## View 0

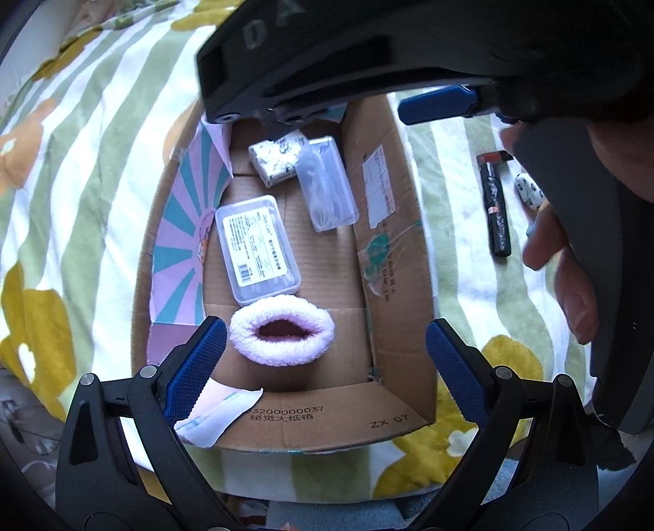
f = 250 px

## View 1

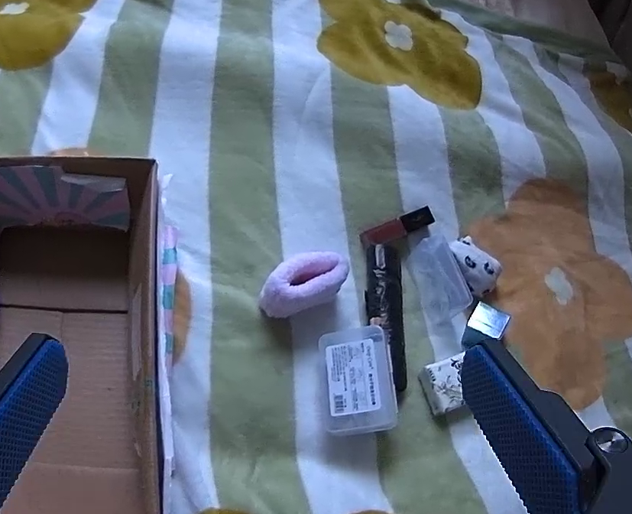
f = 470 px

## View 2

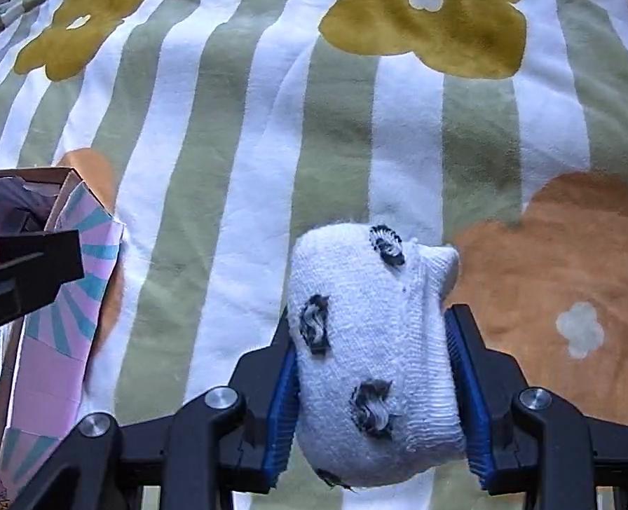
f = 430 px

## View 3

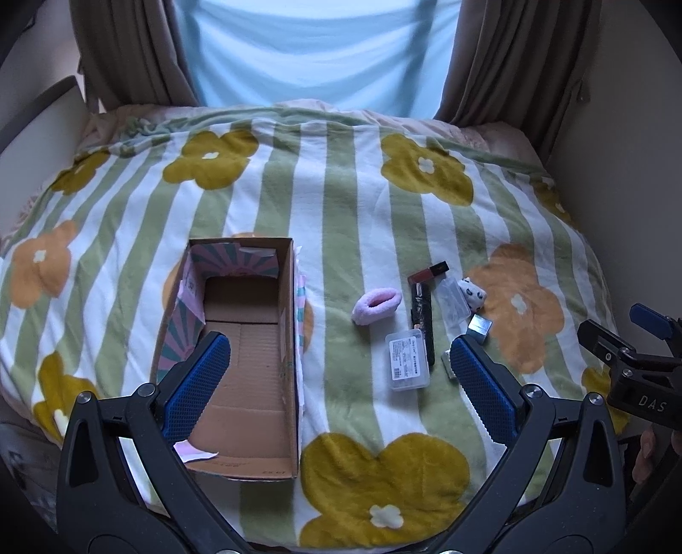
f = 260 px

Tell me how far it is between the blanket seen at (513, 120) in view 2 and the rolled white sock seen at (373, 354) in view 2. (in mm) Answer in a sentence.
The estimated distance from the rolled white sock seen at (373, 354) in view 2 to the blanket seen at (513, 120) in view 2 is 335 millimeters.

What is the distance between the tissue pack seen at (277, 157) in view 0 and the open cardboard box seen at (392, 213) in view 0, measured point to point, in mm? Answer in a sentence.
Between the tissue pack seen at (277, 157) in view 0 and the open cardboard box seen at (392, 213) in view 0, the distance is 131 millimeters.

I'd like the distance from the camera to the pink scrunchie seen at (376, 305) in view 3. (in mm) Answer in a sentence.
The pink scrunchie seen at (376, 305) in view 3 is at a depth of 399 millimeters.

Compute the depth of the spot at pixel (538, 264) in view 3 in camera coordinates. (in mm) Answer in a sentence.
From where the picture was taken, the spot at pixel (538, 264) in view 3 is about 493 millimeters away.

